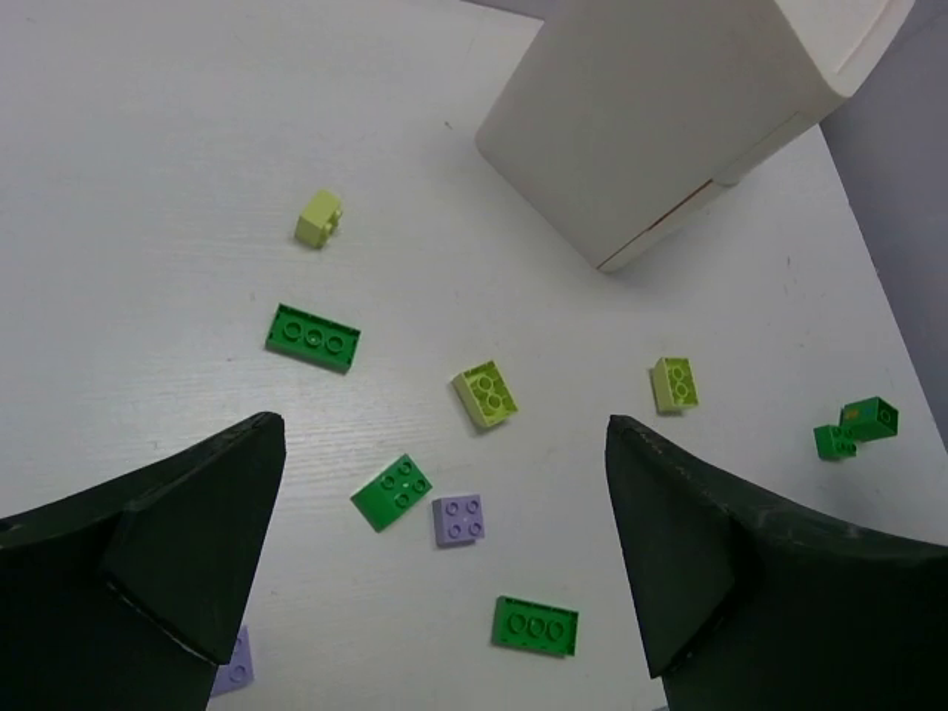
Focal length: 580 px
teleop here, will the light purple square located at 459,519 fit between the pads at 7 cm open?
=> Yes.
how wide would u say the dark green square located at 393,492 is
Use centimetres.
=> ~3 cm.
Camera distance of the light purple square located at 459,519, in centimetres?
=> ~42 cm.
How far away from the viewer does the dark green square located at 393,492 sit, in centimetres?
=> ~41 cm.
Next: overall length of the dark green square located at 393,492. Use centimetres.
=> ~5 cm.
